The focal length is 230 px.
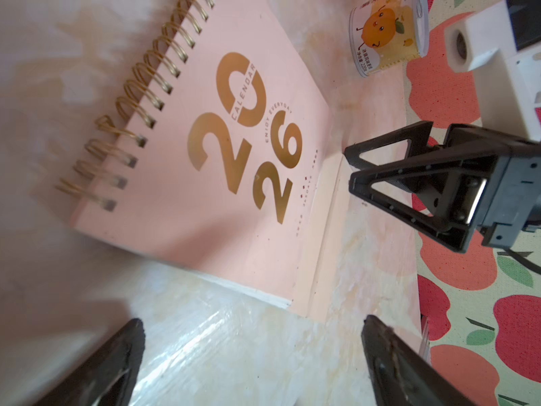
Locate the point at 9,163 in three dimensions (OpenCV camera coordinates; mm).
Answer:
(-84, -12, 65)

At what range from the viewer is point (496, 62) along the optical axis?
151 mm

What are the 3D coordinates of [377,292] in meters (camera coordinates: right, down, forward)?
(0.149, 0.118, 0.338)

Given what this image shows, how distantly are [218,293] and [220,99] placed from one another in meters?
0.098

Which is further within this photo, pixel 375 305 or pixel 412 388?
pixel 375 305

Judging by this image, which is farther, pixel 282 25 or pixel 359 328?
pixel 359 328

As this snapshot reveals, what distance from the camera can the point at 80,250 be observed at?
80mm

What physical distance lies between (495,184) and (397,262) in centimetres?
31.2

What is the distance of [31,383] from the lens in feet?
0.229

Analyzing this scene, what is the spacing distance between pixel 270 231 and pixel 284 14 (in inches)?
6.04

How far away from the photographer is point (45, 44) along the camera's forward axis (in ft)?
0.233

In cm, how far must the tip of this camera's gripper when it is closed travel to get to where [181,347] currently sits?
4.4

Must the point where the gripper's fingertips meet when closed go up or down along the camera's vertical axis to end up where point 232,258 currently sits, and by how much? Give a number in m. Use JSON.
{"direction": "up", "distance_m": 0.021}

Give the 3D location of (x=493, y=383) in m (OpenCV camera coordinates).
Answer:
(0.518, 0.395, 0.589)

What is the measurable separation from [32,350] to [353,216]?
0.891 feet

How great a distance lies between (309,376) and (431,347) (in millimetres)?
636

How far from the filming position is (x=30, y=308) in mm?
69

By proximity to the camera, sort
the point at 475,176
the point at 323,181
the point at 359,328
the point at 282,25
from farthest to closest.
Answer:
the point at 359,328, the point at 323,181, the point at 282,25, the point at 475,176

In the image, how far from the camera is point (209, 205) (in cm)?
10.9

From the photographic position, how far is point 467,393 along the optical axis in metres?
0.632

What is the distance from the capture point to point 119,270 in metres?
0.090

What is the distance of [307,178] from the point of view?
0.615ft

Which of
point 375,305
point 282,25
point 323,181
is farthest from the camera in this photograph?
point 375,305

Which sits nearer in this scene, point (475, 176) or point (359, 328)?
point (475, 176)

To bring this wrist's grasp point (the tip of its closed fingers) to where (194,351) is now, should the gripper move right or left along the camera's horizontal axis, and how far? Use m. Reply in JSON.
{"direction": "left", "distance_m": 0.032}

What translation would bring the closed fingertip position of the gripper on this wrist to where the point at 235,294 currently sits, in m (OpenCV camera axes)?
(-0.013, 0.003, 0.042)
